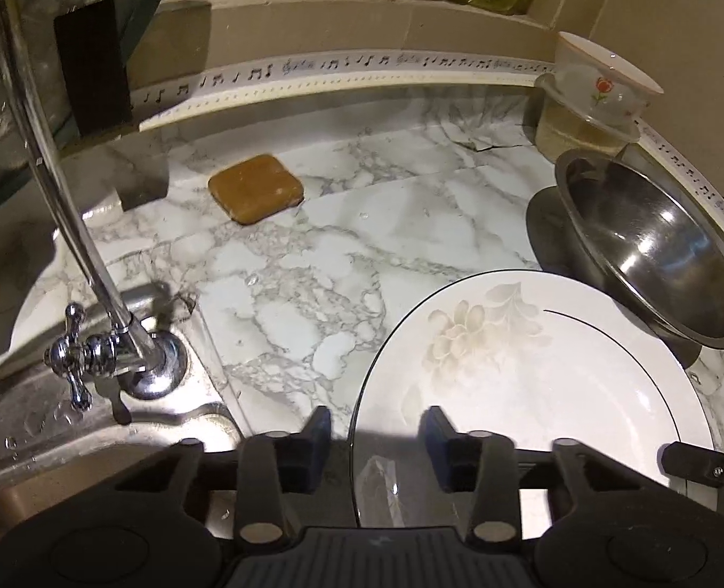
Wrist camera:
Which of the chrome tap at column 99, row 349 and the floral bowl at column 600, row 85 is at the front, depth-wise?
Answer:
The chrome tap, by the look of it.
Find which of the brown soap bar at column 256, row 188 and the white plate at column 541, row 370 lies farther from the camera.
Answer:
The brown soap bar is farther.
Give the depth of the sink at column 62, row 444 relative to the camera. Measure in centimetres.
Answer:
Somewhere near 16.3 cm.
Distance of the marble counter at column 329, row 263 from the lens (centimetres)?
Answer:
Somewhere near 23.3 cm.
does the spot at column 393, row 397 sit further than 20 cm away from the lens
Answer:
no
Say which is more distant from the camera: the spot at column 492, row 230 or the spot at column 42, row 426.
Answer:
Looks like the spot at column 492, row 230.
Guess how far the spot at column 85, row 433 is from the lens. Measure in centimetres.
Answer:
About 17.0 cm from the camera.
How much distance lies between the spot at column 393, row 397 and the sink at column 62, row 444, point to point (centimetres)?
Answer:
Roughly 18.4 cm.
